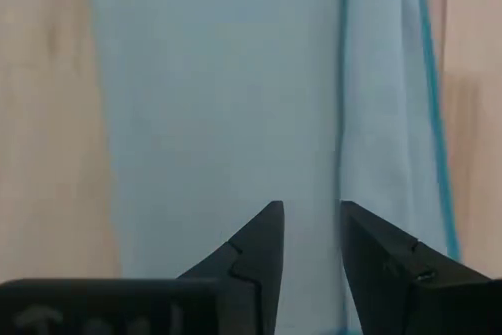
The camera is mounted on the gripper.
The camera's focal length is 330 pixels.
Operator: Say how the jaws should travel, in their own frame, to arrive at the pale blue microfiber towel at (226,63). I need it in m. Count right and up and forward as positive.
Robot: [-0.036, 0.044, 0.060]
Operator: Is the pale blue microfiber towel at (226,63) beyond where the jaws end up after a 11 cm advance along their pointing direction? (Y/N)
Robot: N
